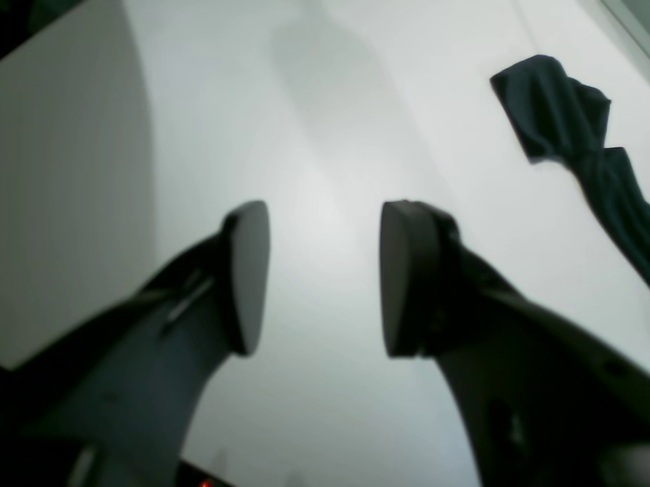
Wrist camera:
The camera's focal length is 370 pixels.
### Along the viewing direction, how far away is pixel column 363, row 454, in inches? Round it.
About 8 in from the camera.

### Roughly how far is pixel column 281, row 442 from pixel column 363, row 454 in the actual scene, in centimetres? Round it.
That's roughly 5 cm.

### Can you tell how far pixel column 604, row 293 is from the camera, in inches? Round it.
Looks like 14 in.

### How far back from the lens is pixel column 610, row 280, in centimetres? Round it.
Around 35 cm.

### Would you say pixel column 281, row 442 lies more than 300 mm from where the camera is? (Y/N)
N

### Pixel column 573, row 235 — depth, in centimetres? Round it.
I'd estimate 35 cm.

